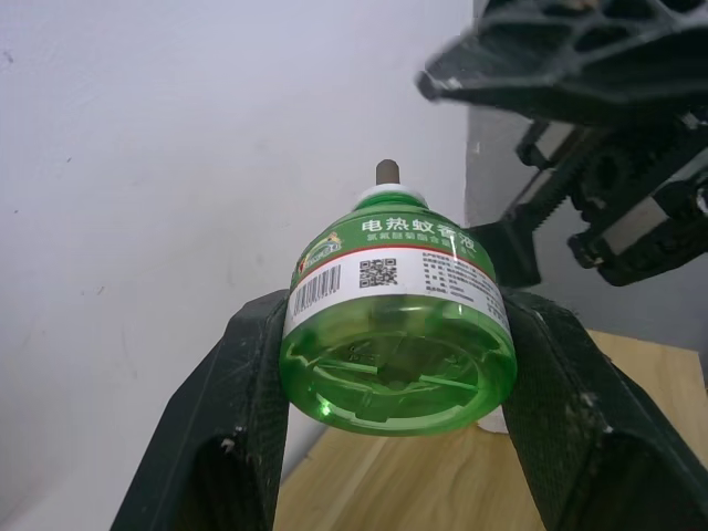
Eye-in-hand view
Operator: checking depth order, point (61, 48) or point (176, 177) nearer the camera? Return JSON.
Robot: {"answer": "point (61, 48)"}
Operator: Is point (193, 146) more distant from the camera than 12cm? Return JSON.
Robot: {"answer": true}
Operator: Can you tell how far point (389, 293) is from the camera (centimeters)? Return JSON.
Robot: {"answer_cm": 6.6}
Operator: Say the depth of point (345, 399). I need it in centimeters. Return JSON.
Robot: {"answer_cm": 8.0}
